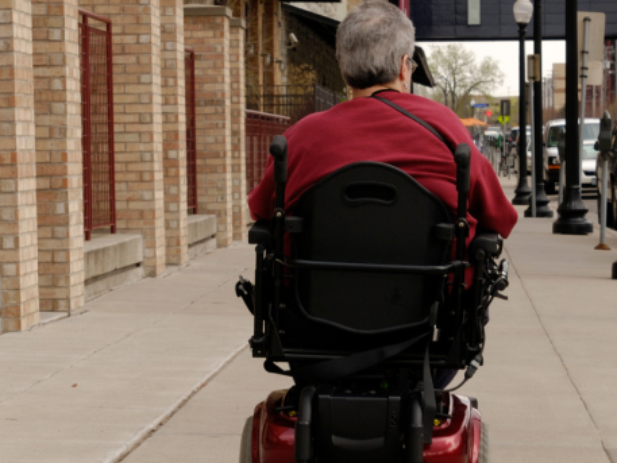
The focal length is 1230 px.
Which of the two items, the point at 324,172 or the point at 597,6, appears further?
the point at 597,6

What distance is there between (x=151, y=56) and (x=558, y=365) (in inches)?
235

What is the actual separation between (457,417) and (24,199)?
18.4 ft

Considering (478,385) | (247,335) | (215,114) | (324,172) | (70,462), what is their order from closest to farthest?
(324,172) < (70,462) < (478,385) < (247,335) < (215,114)

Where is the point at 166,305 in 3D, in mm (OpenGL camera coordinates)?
(-1157, -606, -10041)

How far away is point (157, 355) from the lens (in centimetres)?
753

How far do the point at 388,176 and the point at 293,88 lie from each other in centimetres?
2584

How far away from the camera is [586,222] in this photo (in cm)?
1883

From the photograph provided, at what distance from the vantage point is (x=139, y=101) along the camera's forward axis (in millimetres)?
11882

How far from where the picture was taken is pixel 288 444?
3170 mm

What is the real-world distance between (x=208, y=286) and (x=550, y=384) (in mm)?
5224

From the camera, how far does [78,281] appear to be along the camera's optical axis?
31.3ft

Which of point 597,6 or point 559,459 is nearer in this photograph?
point 559,459

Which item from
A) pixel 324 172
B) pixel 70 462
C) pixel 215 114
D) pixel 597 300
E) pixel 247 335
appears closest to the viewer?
pixel 324 172

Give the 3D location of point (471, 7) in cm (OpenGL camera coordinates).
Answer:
(571, 784, -4274)

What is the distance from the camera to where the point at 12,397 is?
6244 millimetres

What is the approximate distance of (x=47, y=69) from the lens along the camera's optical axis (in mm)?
9257

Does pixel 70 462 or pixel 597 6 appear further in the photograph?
pixel 597 6

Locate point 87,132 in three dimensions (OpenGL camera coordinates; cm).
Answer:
(-200, 89, -1111)

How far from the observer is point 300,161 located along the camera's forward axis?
333 cm

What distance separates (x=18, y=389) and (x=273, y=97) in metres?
18.2

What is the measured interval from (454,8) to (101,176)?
3312cm

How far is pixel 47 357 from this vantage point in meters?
7.48
